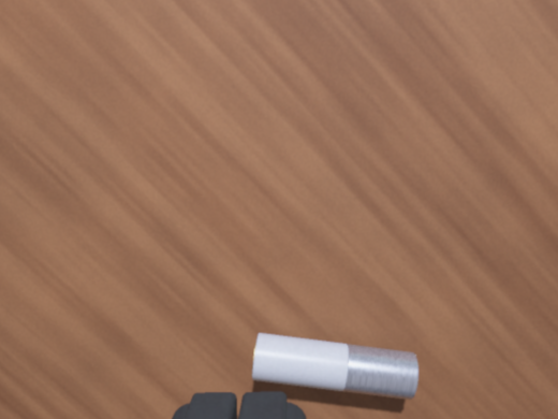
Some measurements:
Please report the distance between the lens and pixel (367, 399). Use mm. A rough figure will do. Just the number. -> 152
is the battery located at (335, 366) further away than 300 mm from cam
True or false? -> false
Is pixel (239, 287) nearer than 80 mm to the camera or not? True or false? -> false
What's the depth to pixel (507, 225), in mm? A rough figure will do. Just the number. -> 140
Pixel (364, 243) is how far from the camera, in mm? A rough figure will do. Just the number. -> 143
